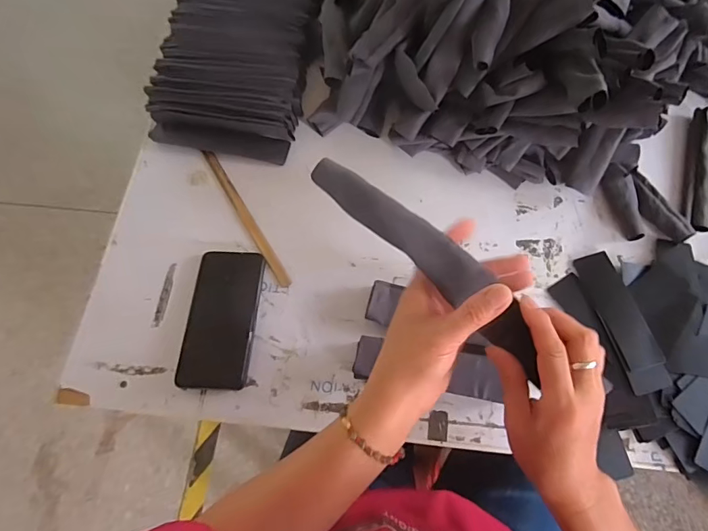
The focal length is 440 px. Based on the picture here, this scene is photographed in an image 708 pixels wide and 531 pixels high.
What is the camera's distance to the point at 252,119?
63.4 centimetres

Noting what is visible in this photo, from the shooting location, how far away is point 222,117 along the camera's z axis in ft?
2.086

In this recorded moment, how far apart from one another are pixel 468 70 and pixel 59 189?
1785mm

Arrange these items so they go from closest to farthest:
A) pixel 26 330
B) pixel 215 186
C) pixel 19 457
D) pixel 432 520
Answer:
pixel 432 520, pixel 215 186, pixel 19 457, pixel 26 330

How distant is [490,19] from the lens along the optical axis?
476mm

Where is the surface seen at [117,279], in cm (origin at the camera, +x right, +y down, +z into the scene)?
(-28.9, 1.7, 58.3)

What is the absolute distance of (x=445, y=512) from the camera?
0.409 meters

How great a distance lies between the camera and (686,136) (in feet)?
1.918

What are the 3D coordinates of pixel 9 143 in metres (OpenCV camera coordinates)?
(-1.282, -0.457, 1.815)

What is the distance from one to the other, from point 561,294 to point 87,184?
6.120 feet

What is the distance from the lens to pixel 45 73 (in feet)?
6.344

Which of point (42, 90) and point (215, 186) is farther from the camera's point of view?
point (42, 90)

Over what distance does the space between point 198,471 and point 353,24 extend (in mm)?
1159

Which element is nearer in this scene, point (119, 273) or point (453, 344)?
point (453, 344)

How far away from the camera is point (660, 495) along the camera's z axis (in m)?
1.099

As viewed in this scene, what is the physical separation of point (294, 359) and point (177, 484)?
953mm

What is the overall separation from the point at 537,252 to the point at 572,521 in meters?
0.329

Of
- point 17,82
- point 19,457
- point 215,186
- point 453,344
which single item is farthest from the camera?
point 17,82

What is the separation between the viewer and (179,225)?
606 mm

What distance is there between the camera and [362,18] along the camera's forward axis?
0.603 metres

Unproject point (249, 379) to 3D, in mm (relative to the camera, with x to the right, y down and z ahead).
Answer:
(-119, 132, 530)

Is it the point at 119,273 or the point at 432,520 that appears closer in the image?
the point at 432,520

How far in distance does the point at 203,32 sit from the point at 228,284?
34.8 centimetres
